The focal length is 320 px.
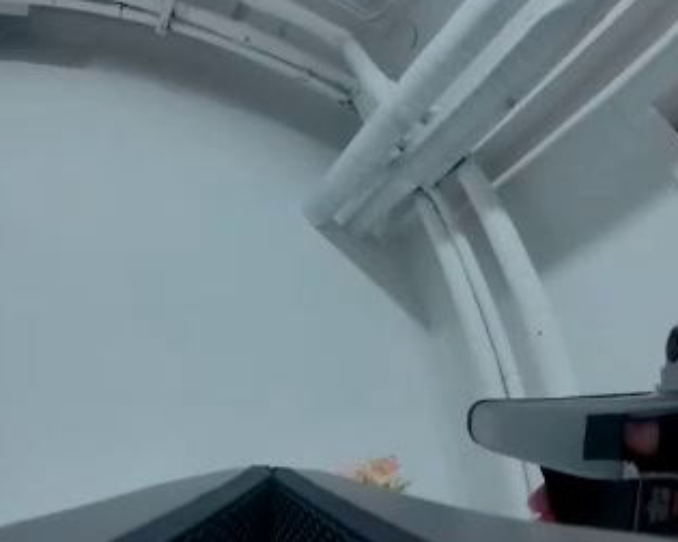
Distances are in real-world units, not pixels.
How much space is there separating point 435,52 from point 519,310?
75.7 cm

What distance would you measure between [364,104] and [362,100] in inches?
1.40

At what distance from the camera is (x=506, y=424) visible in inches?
5.53

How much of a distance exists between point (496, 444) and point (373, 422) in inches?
35.35

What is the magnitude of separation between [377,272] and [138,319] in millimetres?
956

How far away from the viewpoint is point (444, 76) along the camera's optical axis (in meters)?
0.896

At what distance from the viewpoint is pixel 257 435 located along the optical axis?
0.715m

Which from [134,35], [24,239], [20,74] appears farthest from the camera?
[134,35]

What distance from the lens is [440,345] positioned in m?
1.307

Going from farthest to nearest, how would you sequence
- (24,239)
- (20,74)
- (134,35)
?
(134,35) → (20,74) → (24,239)

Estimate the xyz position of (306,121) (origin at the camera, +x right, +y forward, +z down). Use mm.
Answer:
(-160, 1786, -851)

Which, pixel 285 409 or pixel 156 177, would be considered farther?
pixel 156 177

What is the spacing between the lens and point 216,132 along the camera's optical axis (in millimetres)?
1274

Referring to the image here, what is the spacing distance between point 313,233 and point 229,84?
39.90 inches

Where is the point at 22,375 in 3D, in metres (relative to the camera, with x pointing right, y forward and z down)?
(-0.654, 0.455, 0.205)

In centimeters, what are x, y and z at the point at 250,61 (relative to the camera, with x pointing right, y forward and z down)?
(-50.5, 187.5, -136.1)

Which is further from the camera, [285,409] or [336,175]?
[336,175]

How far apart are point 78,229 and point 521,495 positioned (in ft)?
4.636

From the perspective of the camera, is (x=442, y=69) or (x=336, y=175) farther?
(x=336, y=175)

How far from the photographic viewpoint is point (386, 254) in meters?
1.490

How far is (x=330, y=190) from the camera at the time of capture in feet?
3.956

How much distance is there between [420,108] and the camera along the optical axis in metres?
0.964

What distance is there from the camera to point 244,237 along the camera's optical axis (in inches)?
41.00
